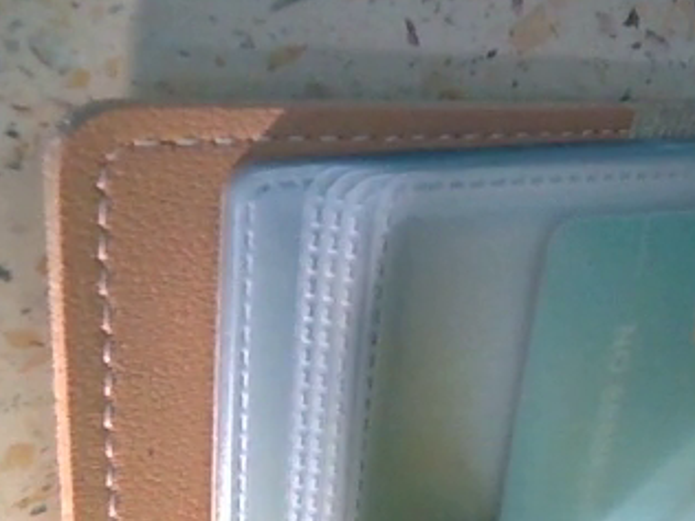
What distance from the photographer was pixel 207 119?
70mm

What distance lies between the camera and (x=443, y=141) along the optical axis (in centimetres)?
7.9

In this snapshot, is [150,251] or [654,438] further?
[654,438]

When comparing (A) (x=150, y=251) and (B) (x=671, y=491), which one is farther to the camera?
(B) (x=671, y=491)

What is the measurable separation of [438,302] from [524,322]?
11mm

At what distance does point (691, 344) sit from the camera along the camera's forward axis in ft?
0.306

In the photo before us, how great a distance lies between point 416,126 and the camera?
0.254 feet

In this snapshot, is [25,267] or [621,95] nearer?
[25,267]

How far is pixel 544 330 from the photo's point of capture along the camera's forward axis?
0.082 m

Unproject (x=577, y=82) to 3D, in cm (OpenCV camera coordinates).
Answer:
(2.5, -1.9, 9.0)

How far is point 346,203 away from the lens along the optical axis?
0.229 ft

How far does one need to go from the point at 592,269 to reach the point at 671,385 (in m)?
0.022

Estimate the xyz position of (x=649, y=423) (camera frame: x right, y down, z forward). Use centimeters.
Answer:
(3.5, 1.9, 9.5)

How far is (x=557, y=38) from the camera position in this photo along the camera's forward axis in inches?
3.41

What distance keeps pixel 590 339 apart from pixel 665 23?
37 mm

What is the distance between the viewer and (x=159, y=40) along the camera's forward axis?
0.070 metres

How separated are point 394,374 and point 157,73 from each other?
0.104ft

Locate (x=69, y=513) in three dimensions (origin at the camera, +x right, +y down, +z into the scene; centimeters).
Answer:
(-2.4, 2.2, 7.7)

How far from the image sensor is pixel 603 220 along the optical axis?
8.1 centimetres
